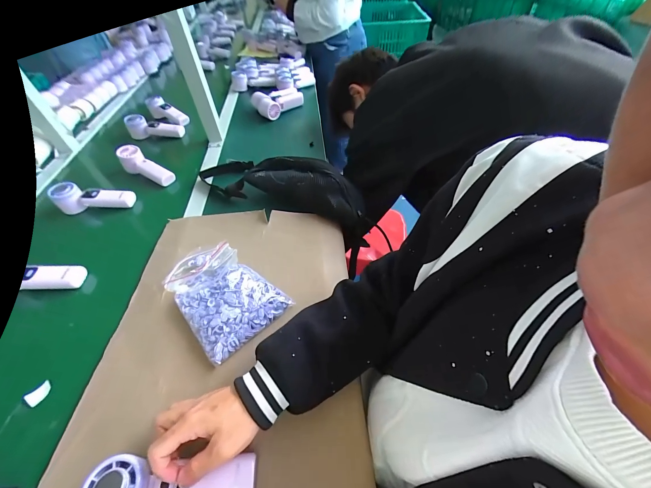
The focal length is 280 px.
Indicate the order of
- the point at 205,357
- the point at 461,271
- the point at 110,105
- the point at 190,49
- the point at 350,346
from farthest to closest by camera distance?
the point at 110,105, the point at 190,49, the point at 205,357, the point at 350,346, the point at 461,271

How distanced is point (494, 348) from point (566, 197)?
11.5cm

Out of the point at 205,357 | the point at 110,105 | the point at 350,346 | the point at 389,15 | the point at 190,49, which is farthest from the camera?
the point at 389,15

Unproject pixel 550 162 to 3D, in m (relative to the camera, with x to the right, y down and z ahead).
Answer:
(0.163, -0.059, 0.202)

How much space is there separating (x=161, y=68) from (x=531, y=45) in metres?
1.50

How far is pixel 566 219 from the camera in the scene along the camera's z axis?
180 mm

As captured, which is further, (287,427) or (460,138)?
(460,138)

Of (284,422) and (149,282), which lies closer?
(284,422)

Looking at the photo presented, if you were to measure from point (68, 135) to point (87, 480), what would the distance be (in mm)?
898

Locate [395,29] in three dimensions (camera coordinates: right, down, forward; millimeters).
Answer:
(414, -1277, 1650)

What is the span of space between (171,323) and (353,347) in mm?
301

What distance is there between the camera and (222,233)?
1.826ft

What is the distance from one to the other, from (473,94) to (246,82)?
2.801 feet

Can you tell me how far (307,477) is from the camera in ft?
1.11

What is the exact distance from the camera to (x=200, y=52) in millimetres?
1300

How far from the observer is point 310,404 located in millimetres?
346

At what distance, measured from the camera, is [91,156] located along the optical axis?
87.9 cm

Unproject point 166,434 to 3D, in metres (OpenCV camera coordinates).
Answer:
(-0.164, 0.197, 0.287)

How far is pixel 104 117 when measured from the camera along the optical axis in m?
0.98

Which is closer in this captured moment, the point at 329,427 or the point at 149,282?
the point at 329,427

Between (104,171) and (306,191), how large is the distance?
2.473 feet

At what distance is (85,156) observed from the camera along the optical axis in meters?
0.85

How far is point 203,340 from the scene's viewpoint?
40.5 centimetres
